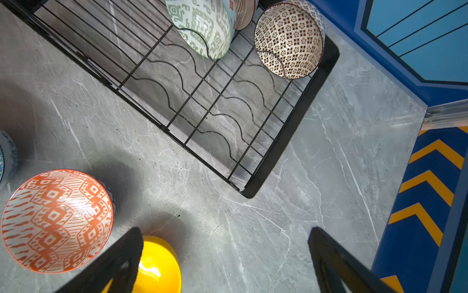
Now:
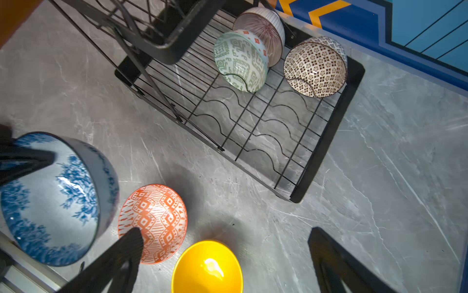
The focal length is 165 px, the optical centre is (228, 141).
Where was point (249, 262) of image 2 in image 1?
[194, 255]
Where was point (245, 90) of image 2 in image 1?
[205, 55]
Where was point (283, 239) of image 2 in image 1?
[233, 229]
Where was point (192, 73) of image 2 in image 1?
[136, 18]
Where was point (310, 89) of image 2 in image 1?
[280, 67]
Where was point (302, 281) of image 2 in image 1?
[247, 270]
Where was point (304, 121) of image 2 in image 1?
[269, 104]
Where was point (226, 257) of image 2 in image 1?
[165, 255]
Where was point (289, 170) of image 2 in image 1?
[248, 157]
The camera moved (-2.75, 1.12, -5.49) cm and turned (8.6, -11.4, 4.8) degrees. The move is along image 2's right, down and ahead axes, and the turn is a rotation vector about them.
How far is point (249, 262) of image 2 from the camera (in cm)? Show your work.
In image 1: (194, 255)
Lens distortion: small, but non-square pixels can throw off triangulation
Estimated depth ≈ 30.9 cm
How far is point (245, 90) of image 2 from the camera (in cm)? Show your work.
In image 1: (205, 55)
Lens distortion: small, but non-square pixels can throw off triangulation
Estimated depth ≈ 36.1 cm
